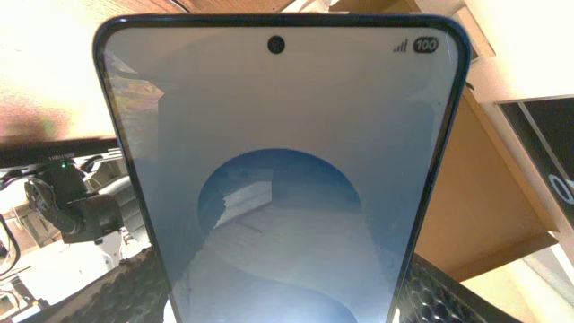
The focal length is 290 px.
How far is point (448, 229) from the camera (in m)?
0.84
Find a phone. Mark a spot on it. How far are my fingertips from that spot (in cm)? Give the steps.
Where the fingertips would meet: at (284, 265), depth: about 9.5 cm
Phone: at (282, 111), depth: about 6.1 cm
Forward = object depth - fingertip depth = 6.1 - 9.5 = -3.4 cm
Right of the fingertips: about 0.0 cm
Down from the fingertips: about -4.4 cm
Straight-line distance = sqrt(forward^2 + right^2 + down^2) = sqrt((-3.4)^2 + 0.0^2 + (-4.4)^2) = 5.6 cm
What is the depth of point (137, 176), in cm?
7.0
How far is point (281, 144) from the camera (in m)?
0.07
